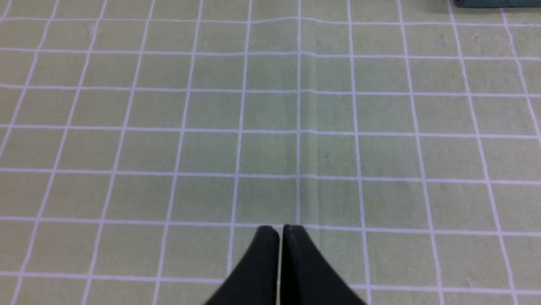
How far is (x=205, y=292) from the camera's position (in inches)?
10.33

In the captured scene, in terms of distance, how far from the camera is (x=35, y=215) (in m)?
0.287

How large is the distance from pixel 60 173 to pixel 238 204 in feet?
0.470

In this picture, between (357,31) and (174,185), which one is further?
(357,31)

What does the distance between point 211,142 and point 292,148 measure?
0.216 ft

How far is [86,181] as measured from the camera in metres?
0.298

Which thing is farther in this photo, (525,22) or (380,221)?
(525,22)

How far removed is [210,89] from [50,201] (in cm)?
15.3

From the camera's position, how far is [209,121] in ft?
1.045

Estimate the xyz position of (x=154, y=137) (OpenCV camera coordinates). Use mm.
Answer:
(-96, -16, 313)

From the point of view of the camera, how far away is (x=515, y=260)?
0.871 feet

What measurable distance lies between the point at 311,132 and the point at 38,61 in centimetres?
25.7

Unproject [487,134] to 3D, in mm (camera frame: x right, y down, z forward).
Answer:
(172, -18, 306)

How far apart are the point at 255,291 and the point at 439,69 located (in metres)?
0.313

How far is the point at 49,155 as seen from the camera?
309 millimetres

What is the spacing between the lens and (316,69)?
0.337 m

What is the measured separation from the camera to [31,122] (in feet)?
1.055

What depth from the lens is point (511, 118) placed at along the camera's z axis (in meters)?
0.311

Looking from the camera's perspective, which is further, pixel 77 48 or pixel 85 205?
pixel 77 48

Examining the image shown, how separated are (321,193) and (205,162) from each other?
0.309 ft

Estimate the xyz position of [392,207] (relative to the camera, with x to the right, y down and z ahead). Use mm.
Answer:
(89, 37, 283)
